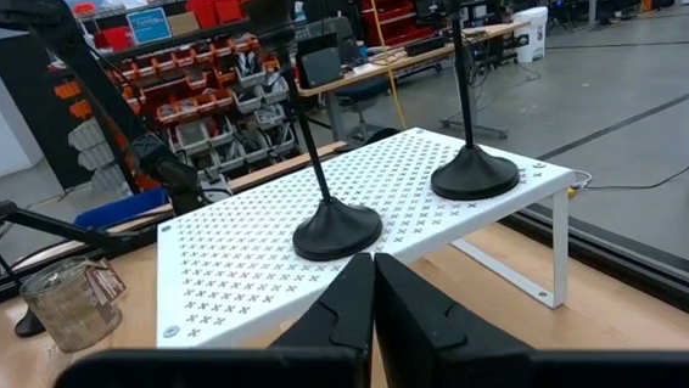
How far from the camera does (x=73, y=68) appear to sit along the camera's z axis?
0.568 m

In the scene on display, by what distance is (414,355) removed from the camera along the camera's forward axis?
6.7 centimetres

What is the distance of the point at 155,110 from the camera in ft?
7.251

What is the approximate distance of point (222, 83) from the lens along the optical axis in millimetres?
2228

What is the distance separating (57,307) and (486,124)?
3365mm

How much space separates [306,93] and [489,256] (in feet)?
6.491

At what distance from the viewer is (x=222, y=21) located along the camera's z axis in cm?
214.5

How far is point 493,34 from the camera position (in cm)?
273.8

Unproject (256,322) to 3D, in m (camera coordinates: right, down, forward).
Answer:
(-0.053, 0.078, 0.234)

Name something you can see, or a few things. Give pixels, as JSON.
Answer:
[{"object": "board", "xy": [341, 265]}]

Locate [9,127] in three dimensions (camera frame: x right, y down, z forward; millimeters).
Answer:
(-3602, -718, 4077)

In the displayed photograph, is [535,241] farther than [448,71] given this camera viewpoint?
No

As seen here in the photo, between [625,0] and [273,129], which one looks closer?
[273,129]

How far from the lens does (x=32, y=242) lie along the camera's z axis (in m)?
2.972

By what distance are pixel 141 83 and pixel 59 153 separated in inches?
86.33

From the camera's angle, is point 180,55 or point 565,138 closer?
point 180,55

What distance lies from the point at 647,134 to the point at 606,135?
0.689 feet

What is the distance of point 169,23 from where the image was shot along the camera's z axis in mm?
2060
